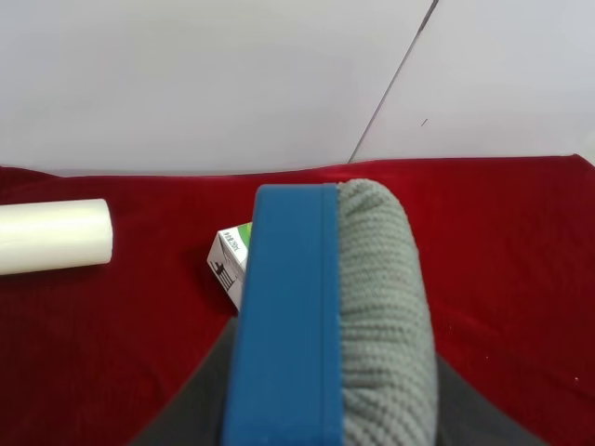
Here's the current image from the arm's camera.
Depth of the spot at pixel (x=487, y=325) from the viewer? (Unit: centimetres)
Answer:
Maybe 55.4 cm.
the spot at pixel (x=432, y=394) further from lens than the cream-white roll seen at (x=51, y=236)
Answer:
no
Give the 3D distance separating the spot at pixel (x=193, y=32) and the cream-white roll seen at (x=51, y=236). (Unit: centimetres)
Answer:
It comes to 19.7 cm.
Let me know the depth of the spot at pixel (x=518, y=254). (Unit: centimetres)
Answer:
Around 65.0 cm.
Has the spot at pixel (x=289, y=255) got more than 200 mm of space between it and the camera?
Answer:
no
